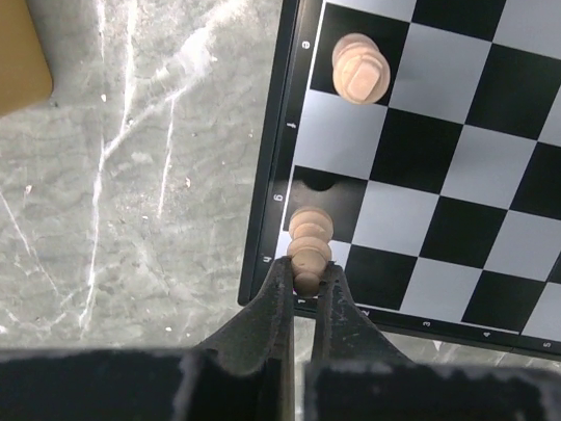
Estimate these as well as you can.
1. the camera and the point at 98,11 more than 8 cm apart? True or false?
true
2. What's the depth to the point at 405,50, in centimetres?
16.4 cm
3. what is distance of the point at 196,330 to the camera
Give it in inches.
10.0 in
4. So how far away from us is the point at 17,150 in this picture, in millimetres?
219 mm
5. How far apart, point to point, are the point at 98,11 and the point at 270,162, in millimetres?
91 mm
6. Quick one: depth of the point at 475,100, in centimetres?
16.8 cm
